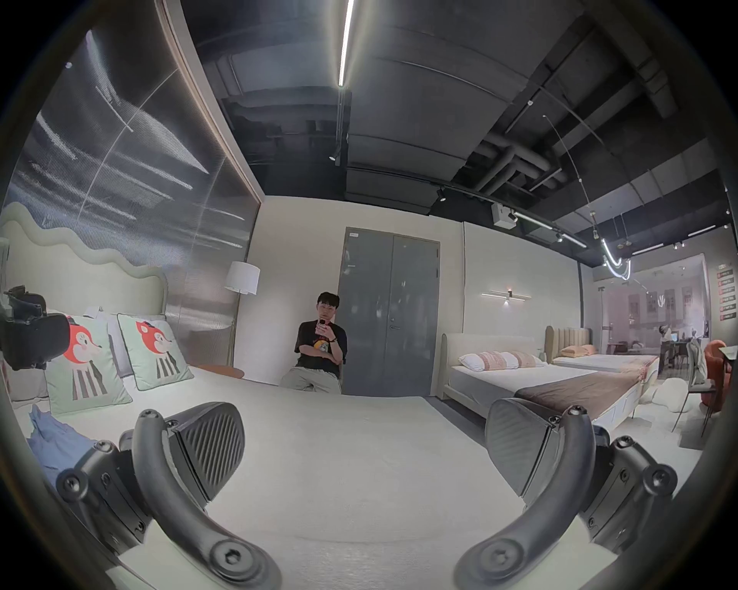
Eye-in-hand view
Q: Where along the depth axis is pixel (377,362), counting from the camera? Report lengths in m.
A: 2.87 m or so.
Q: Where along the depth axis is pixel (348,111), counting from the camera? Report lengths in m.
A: 1.60 m or so.
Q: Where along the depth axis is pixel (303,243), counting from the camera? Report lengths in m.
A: 2.94 m or so.
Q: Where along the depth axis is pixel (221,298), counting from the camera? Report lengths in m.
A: 2.22 m or so.
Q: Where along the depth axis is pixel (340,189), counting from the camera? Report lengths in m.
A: 3.12 m or so.
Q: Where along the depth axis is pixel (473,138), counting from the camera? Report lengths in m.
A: 1.61 m or so.
